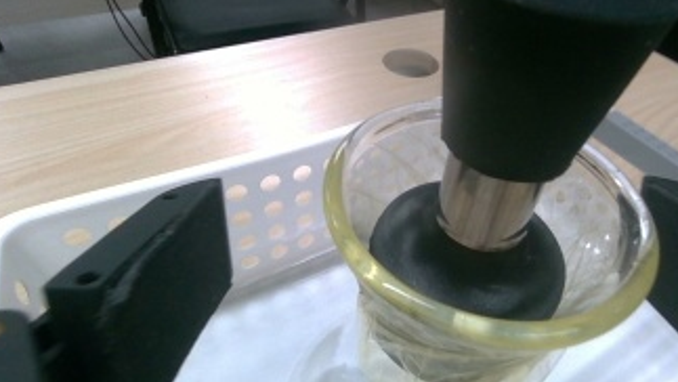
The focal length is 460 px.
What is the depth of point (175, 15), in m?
0.891
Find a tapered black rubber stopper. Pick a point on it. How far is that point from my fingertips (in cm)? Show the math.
Where the fingertips would meet: pixel (423, 198), depth ≈ 11.4 cm
Tapered black rubber stopper: pixel (565, 9), depth ≈ 4.1 cm
Ahead = object depth - fingertip depth = 4.1 - 11.4 = -7.3 cm
Right of the fingertips ≈ 0.7 cm
Down from the fingertips ≈ -2.2 cm
Total distance = sqrt(ahead^2 + right^2 + down^2) = sqrt((-7.3)^2 + 0.7^2 + (-2.2)^2) = 7.7 cm
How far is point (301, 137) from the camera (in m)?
0.312
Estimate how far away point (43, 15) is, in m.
1.208
